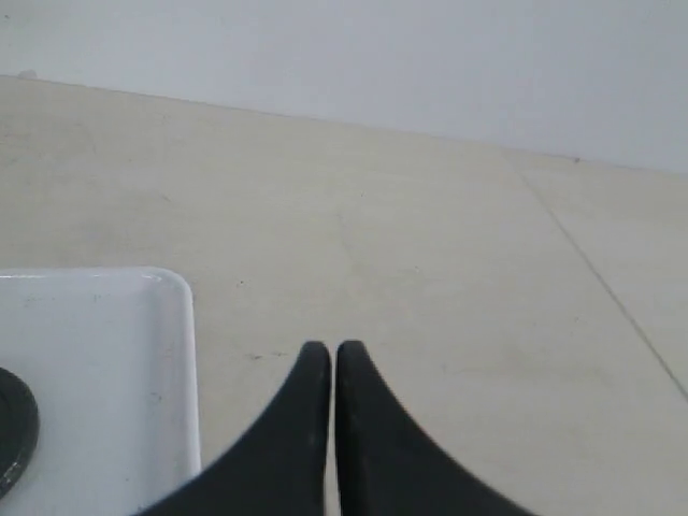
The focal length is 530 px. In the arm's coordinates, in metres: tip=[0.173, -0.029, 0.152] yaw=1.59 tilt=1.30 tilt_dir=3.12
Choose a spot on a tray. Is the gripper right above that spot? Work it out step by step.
Tray: at (184, 356)
Spot straight below the gripper: below the picture
Error right in the picture ≈ -0.066 m
Error up in the picture ≈ 0.147 m
Picture right, in the arm's axes = (cos(yaw), sin(yaw)) = (cos(1.59), sin(1.59)) = (-0.019, 1.000)
Picture up, in the arm's axes = (-sin(yaw), cos(yaw)) = (-1.000, -0.019)
Move = error right × picture right + error up × picture up = -0.066 × (-0.019, 1.000) + 0.147 × (-1.000, -0.019) = (-0.146, -0.069) m
New position = tip + move = (0.173, -0.029) + (-0.146, -0.069) = (0.027, -0.098) m
Distance to move = √((-0.146)² + (-0.069)²) = 0.161 m
Lined up (within 0.02 m)? 0.161 ≥ 0.02, so no
